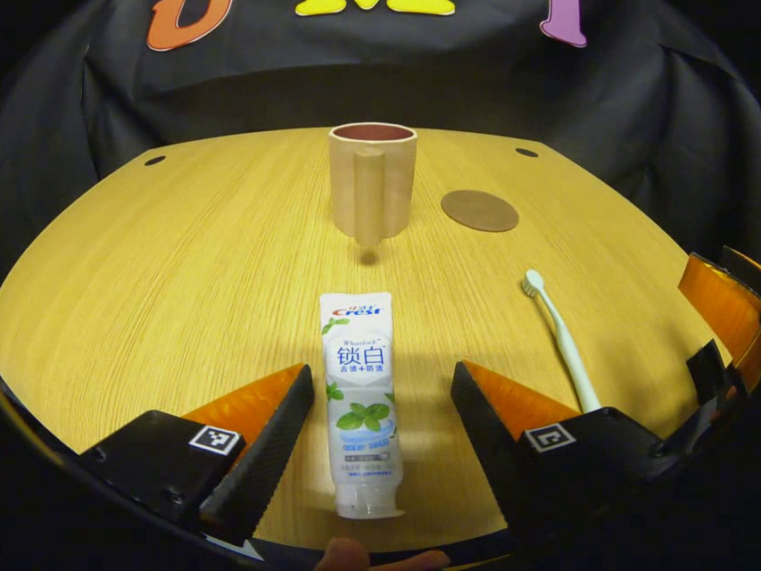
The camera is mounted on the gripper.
1. Width of the cup please. (in cm) A rough figure will do.
7 cm
